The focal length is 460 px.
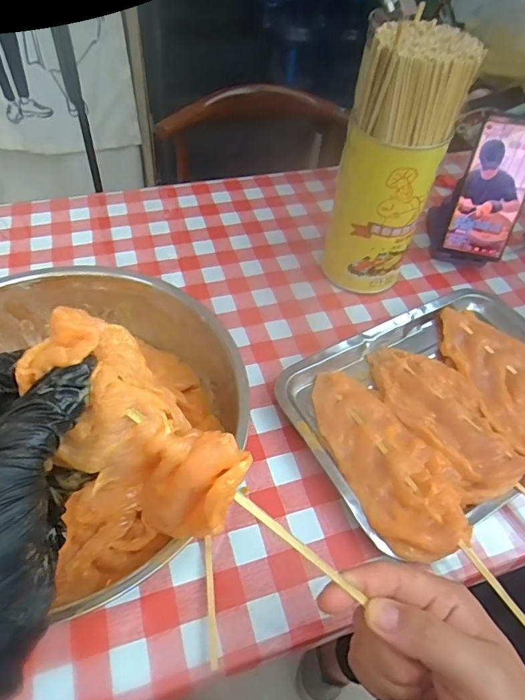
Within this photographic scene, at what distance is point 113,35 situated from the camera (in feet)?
3.42

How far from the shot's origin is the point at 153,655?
0.31 metres

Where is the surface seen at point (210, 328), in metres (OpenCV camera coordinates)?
(-0.044, -0.018, 0.384)

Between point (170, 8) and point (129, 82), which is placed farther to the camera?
point (170, 8)

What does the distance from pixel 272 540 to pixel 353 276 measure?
0.31 m

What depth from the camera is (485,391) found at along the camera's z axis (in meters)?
0.44

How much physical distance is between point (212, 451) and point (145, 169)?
123.5 centimetres

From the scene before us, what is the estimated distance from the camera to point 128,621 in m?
0.32

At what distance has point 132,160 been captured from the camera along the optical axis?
124.2 cm

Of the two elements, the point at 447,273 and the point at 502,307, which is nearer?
the point at 502,307

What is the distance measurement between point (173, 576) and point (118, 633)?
5.0 cm

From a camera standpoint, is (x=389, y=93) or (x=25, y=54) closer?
(x=389, y=93)

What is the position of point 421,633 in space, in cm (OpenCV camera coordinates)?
(8.2, 14.7, 23.6)

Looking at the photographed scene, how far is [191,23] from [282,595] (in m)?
1.93

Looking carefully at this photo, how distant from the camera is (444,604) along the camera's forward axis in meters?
0.26

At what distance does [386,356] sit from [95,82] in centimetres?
104.6

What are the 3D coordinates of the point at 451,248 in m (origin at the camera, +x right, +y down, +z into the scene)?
(0.230, -0.124, 0.556)

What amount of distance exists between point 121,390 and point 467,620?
22.7 cm

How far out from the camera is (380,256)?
0.51 meters

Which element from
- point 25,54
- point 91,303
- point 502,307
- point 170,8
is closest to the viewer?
point 91,303

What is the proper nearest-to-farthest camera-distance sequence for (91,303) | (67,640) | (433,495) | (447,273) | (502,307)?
(67,640), (433,495), (91,303), (502,307), (447,273)

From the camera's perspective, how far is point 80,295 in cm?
42.1

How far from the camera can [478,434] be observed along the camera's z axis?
0.40m
